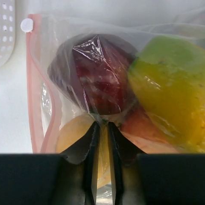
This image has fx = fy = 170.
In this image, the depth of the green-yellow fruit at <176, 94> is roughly 4.8 inches.
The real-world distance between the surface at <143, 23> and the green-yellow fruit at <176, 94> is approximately 4.0 inches.
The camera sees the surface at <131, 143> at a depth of 3.7 inches.
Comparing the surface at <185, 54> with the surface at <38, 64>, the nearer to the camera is the surface at <185, 54>.
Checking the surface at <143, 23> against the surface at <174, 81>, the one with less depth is the surface at <174, 81>.
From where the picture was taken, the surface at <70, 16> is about 7.8 inches away.
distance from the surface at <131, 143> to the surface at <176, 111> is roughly 2.0 inches
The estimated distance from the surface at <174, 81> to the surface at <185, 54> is 1.0 inches.
